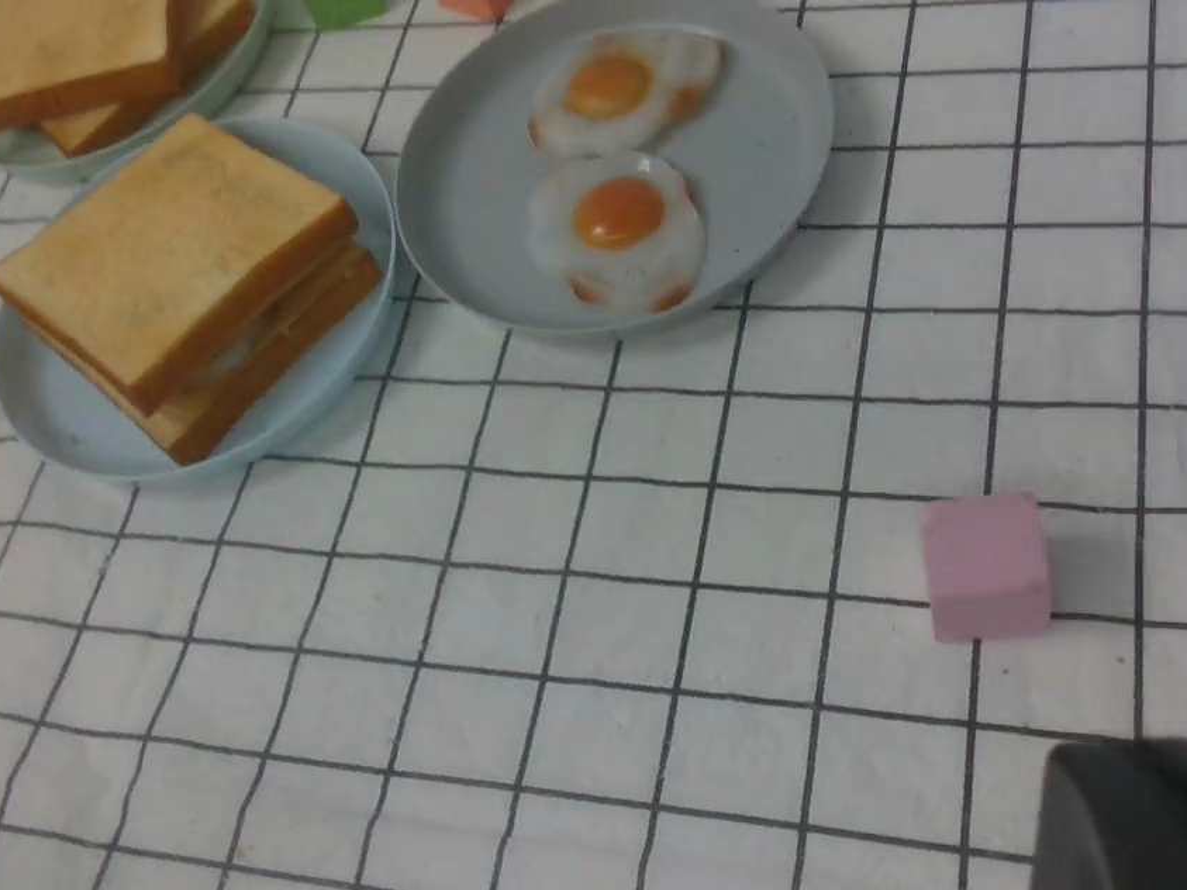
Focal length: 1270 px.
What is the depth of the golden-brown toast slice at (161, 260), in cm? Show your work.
Actual span ≈ 11.3 cm
Edges: (66, 345), (275, 160)
Span in the image = √((275 − 66)² + (345 − 160)²) = 279 px
Distance = focal length × actual span / span in the image = 1270 × 11.3 / 279 = 51.4 cm
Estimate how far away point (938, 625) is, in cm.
39.8
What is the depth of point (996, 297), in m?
0.467
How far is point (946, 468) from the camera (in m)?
0.439
